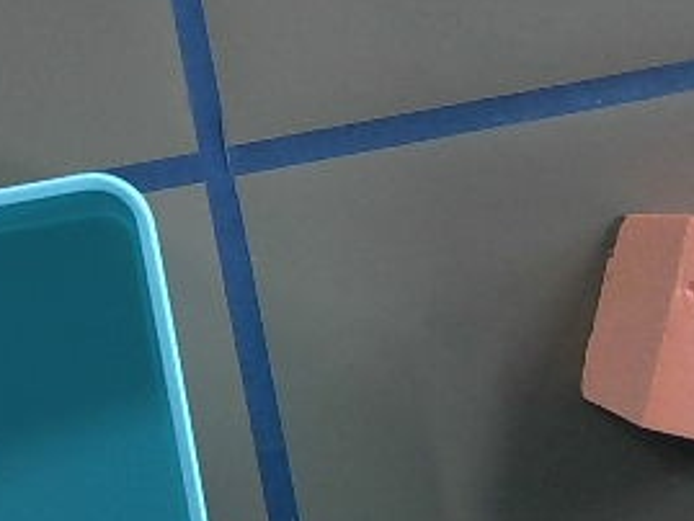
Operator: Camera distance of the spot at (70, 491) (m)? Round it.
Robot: 0.38
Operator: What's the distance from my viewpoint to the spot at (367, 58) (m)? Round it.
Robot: 0.39
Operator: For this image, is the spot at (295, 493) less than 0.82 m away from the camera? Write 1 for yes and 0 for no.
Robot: 1
